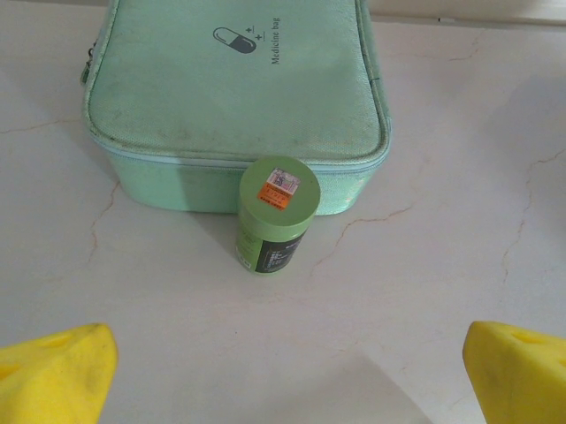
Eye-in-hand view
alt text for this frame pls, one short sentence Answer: A green-capped container stands in front of a zippered fabric case on a pale veined surface, with yellow gripper fingers at the edges.
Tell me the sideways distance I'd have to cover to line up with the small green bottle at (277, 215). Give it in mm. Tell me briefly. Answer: About 6 millimeters to the left, I think.
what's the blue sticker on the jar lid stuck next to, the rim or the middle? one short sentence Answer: The sticker isn't blue, it's orange and white, and it sits around the middle of the lid.
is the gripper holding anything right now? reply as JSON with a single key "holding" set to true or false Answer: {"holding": false}
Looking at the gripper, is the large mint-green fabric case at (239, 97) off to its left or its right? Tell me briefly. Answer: The large mint-green fabric case at (239, 97)? left.
